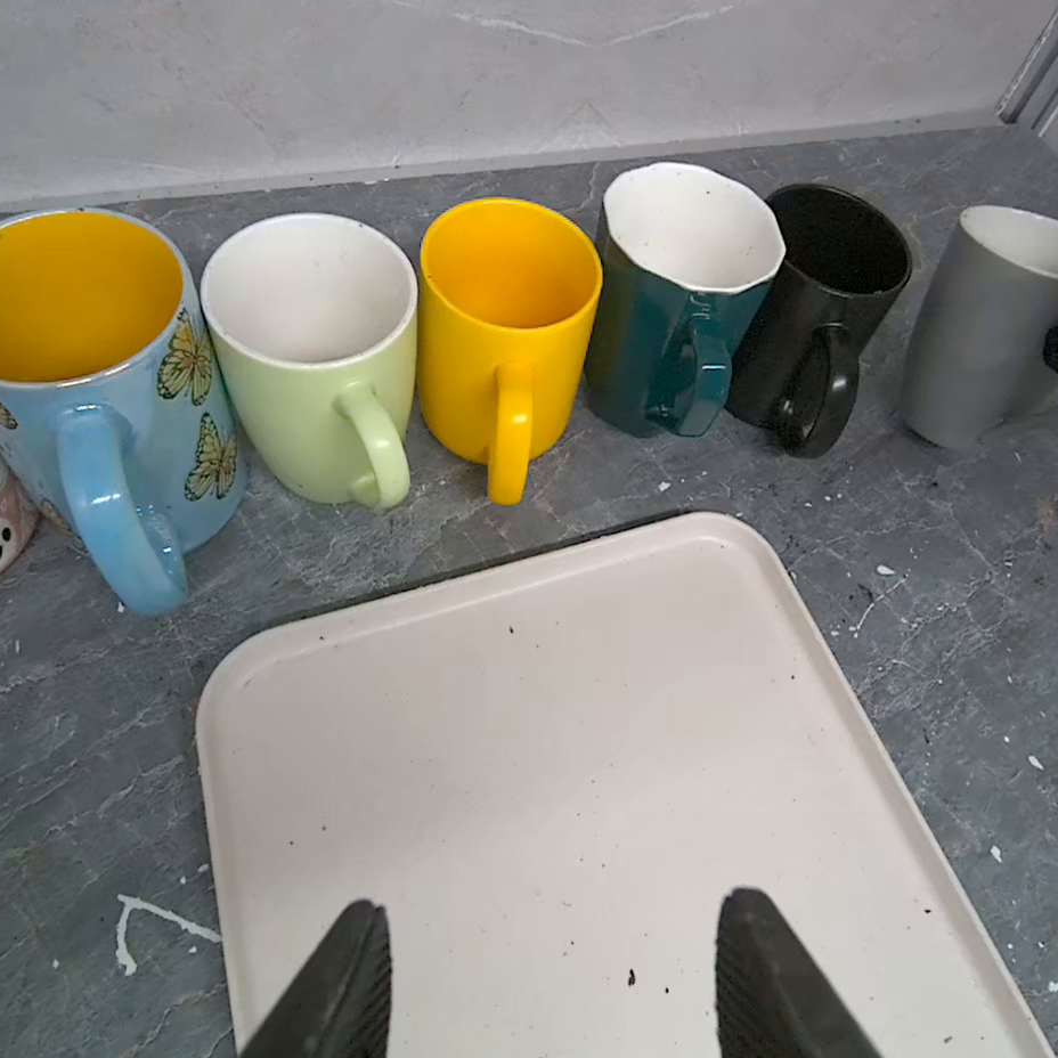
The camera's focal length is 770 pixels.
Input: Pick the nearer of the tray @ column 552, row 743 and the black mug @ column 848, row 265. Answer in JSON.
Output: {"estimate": "tray"}
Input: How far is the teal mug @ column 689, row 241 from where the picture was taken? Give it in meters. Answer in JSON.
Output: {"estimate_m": 0.392}
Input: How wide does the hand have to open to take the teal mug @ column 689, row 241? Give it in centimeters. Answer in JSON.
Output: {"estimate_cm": 7.1}
